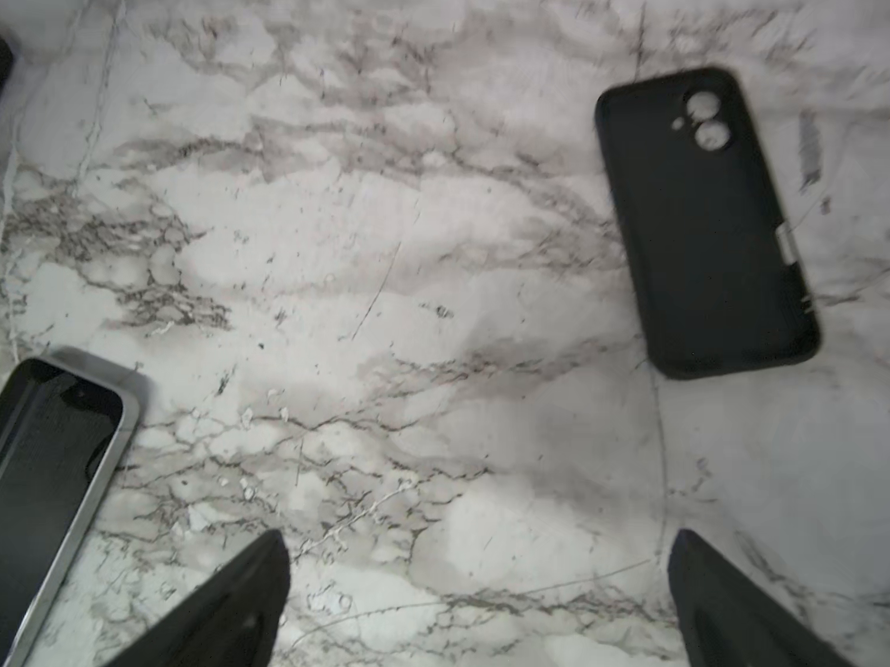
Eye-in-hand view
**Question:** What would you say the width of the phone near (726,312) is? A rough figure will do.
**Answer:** 0.08 meters.

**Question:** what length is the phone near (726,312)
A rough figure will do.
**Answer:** 0.15 meters.

